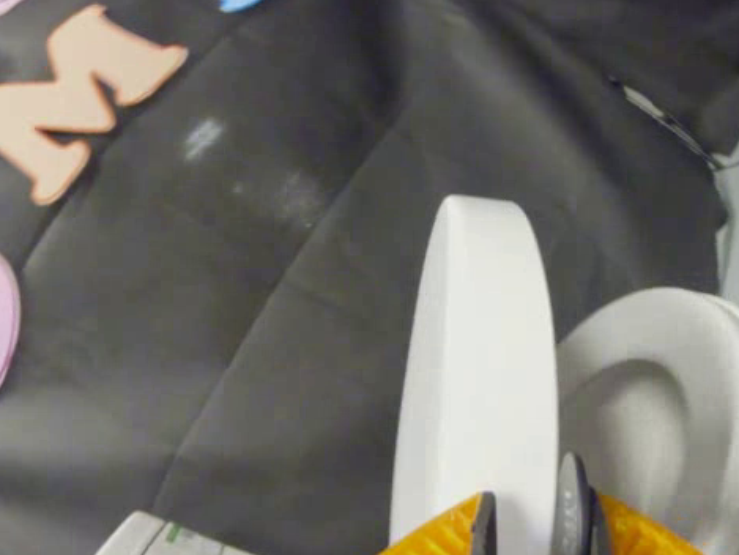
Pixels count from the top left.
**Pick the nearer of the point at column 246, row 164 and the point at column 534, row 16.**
The point at column 246, row 164

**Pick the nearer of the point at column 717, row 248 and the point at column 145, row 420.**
The point at column 145, row 420

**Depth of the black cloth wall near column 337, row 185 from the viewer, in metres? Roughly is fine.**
Approximately 0.75 metres

